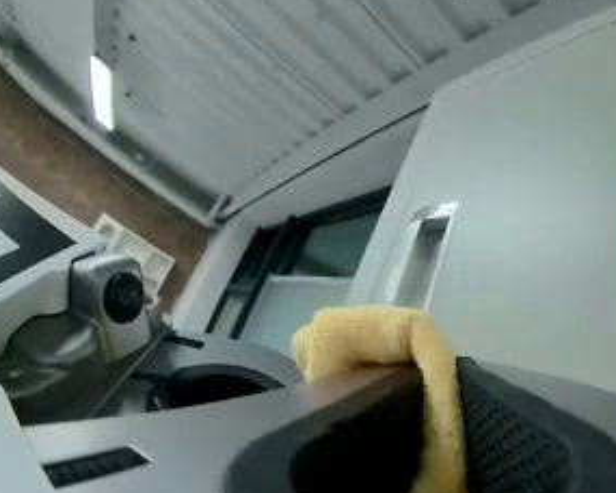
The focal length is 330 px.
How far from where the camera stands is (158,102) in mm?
3190

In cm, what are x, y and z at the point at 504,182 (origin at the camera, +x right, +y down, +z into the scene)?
(11.3, -3.6, 16.6)

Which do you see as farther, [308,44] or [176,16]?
[176,16]

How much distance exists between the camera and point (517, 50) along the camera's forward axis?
21.8 centimetres

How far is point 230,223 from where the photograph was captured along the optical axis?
4345mm

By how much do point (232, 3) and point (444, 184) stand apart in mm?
1993

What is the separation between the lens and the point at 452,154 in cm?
22.6

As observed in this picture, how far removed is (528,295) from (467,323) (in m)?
0.034

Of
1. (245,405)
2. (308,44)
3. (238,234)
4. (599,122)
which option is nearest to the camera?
(245,405)

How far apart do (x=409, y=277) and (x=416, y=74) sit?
1585 mm

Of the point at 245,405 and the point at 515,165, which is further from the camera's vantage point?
the point at 515,165

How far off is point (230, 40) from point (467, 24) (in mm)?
1479

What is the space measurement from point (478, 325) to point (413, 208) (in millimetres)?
117

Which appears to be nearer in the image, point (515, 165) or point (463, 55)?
point (515, 165)

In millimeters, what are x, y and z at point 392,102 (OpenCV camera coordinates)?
(404, -751, 1582)

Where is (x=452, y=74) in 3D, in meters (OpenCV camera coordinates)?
(0.569, -0.730, 1.169)

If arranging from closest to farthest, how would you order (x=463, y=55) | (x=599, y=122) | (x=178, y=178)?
1. (x=599, y=122)
2. (x=463, y=55)
3. (x=178, y=178)

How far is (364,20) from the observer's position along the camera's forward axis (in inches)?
52.44

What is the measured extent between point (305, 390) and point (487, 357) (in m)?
0.086

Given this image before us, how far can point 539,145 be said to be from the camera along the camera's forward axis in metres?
0.152

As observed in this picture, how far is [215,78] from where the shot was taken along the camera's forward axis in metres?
2.382

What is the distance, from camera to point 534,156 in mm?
152

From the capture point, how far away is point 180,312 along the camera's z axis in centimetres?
404.7
